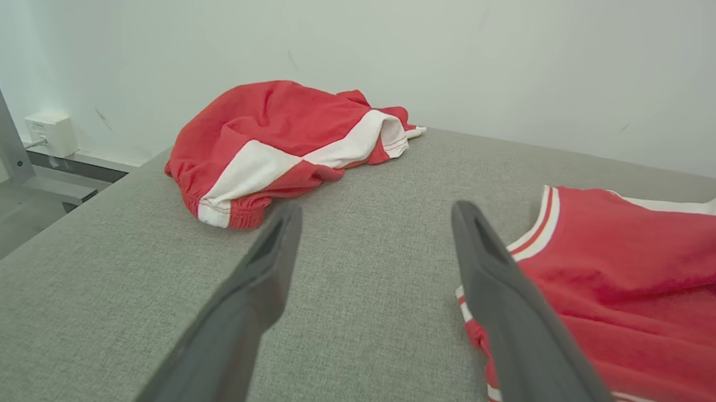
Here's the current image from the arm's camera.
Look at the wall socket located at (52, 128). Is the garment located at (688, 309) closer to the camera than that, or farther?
Closer.

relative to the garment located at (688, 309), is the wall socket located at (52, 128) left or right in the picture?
Left.

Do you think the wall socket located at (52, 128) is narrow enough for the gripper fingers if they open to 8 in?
Yes.

